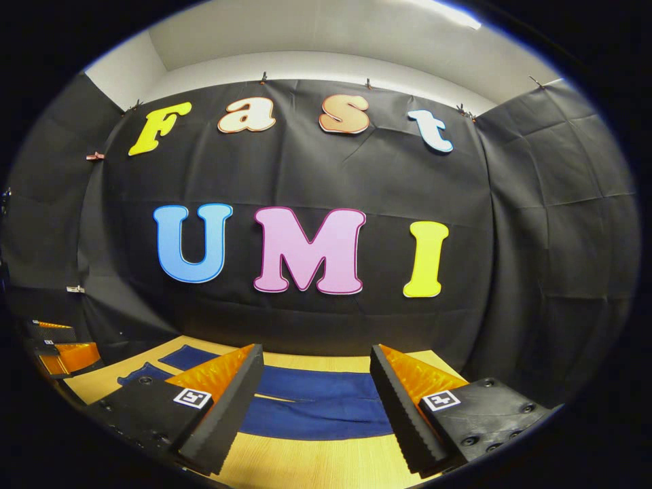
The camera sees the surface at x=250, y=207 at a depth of 0.700 m.
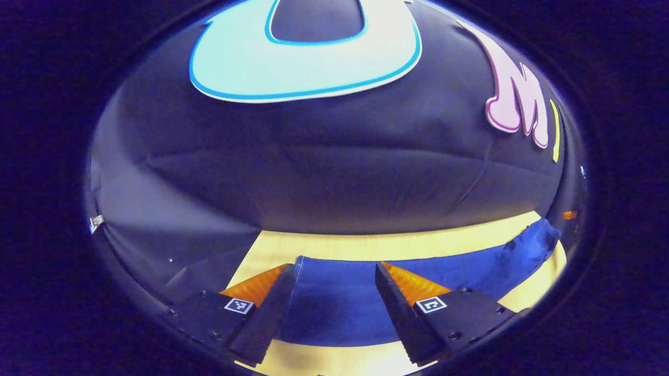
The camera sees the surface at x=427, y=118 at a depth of 0.163 m.
